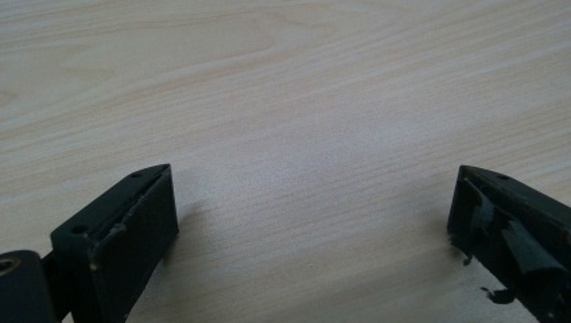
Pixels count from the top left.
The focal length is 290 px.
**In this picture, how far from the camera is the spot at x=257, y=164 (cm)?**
The camera is 11.1 centimetres from the spot at x=257, y=164.

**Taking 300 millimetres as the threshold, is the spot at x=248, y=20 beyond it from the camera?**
No.

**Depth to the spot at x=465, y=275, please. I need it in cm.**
About 9.3 centimetres from the camera.

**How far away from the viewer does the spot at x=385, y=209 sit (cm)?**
Roughly 10.3 centimetres.

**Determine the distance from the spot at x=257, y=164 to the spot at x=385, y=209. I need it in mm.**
roughly 49 millimetres

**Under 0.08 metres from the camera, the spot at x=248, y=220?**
No.

